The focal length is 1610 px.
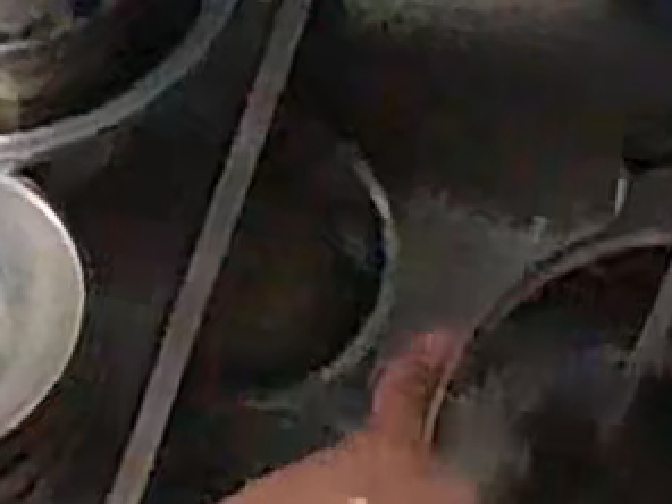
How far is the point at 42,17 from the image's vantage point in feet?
1.80

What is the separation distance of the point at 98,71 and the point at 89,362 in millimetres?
101

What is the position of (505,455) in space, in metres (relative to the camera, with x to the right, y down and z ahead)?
(0.056, 0.067, 0.537)

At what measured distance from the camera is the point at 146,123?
0.56 meters

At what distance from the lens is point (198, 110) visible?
0.56 m

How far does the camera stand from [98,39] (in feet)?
1.82

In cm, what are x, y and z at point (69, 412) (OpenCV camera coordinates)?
(-9.0, 5.4, 53.9)

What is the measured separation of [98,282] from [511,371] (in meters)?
0.14

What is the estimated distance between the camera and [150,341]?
54.9 centimetres

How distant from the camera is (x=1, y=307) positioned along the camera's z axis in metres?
0.52

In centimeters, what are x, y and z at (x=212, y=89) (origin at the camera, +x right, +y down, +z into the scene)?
(-4.4, -5.7, 56.3)

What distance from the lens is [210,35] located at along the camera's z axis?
1.845 ft

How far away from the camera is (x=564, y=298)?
53.9 centimetres

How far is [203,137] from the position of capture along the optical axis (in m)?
0.56
